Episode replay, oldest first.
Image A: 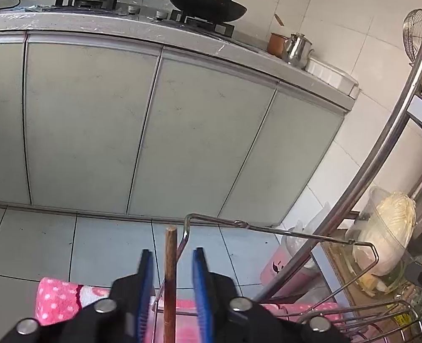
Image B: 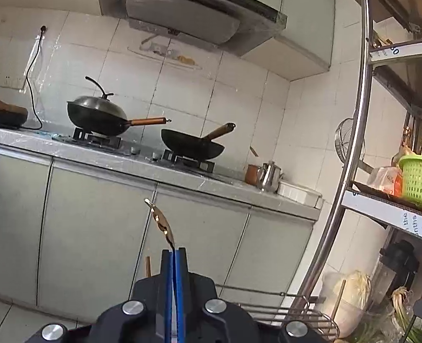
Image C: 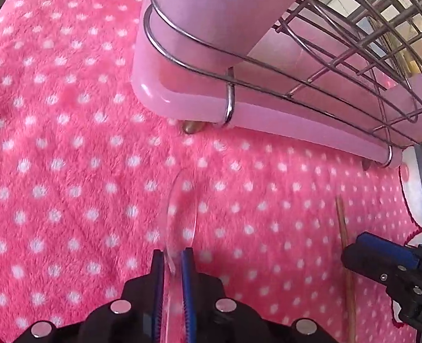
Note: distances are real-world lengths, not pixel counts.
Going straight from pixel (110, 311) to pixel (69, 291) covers six centimetres.
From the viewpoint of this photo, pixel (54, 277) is ten centimetres away.
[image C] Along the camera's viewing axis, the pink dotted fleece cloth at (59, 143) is twelve centimetres out.
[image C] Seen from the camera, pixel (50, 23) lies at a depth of thirteen centimetres.
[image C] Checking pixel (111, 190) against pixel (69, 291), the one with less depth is pixel (69, 291).
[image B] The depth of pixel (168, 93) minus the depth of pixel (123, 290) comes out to fifty-one centimetres.
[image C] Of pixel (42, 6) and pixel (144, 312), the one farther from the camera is pixel (42, 6).
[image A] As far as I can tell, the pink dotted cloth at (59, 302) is twenty-six centimetres from the camera.
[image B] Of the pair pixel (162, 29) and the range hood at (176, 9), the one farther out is pixel (162, 29).
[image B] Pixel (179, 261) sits eleven centimetres from the camera.
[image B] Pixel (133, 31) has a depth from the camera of one hundred thirty-three centimetres.
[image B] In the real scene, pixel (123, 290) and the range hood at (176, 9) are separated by one hundred thirty-five centimetres, point to point.
